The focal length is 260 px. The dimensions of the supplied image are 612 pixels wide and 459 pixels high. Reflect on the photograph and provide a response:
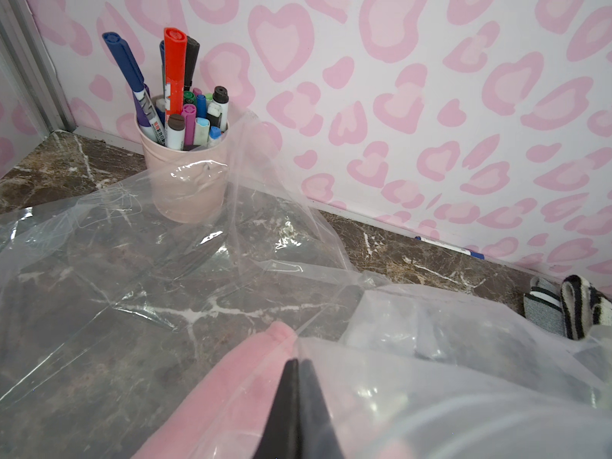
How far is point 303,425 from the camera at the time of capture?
67 mm

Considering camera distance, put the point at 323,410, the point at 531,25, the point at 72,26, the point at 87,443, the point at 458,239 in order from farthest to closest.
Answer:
1. the point at 458,239
2. the point at 72,26
3. the point at 531,25
4. the point at 87,443
5. the point at 323,410

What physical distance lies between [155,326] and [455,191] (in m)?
0.458

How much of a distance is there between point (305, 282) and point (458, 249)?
32.3 centimetres

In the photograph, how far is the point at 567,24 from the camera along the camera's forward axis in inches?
10.44

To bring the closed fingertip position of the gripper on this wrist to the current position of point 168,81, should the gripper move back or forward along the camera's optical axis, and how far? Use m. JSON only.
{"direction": "forward", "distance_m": 0.117}

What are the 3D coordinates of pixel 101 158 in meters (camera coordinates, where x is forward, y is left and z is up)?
(0.352, 0.287, 0.093)

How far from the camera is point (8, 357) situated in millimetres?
217

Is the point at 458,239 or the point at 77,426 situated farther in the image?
the point at 458,239

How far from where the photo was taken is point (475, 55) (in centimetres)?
28.9

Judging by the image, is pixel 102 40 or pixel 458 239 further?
pixel 458 239

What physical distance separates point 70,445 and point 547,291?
66.0cm

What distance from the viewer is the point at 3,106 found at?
1.031ft

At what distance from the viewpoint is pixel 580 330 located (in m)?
0.398

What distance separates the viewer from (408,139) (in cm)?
36.7

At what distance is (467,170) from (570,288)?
0.887ft

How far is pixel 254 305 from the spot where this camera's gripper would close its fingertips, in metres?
0.225

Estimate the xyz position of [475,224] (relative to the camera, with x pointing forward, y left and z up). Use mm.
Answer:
(474, -308, 8)

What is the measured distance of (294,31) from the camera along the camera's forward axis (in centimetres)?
28.5

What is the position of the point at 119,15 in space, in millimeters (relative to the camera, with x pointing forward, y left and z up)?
(285, 212, 227)

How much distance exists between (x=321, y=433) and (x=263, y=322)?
0.251m

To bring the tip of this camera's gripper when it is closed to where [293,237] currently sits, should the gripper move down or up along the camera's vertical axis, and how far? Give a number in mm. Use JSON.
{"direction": "up", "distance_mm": 39}

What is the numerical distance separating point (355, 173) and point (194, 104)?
0.825 feet

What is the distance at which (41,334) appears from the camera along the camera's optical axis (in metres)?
0.232

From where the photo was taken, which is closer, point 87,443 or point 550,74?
point 87,443

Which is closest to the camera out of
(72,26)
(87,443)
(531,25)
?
(87,443)

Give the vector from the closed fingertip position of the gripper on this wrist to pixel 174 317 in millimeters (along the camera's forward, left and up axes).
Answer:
(179, 141, -39)
